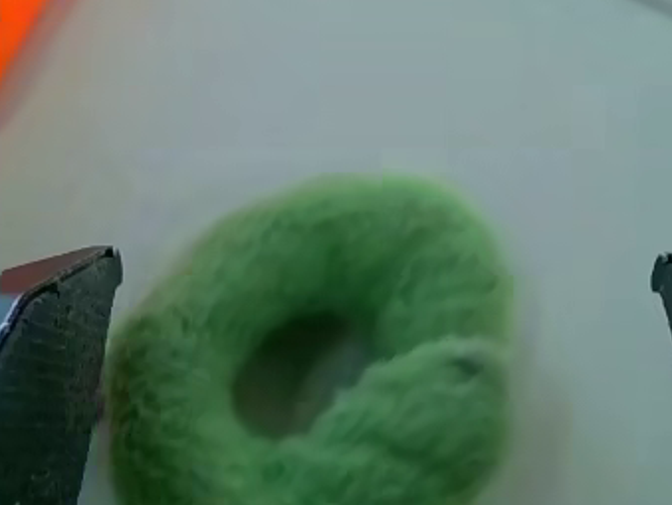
Estimate the distance between the camera and point (113, 56). Report lengths in millimetres. Reply in plain English.
The camera is 165 mm from point (113, 56).
Is point (242, 389) or is point (383, 436) the farther one from the camera? Reply in plain English.
Point (242, 389) is further.
Compare the depth of point (512, 296) and point (80, 397). Which is farther? Reply in plain English.
Point (512, 296) is further.
what's the real distance point (512, 296) to point (113, 56)
Report lengths in millimetres. Reply in plain English.
They're about 98 mm apart.
Report the depth value at point (419, 323). Report lengths in millimetres. Reply in plain English.
It's 115 mm away.
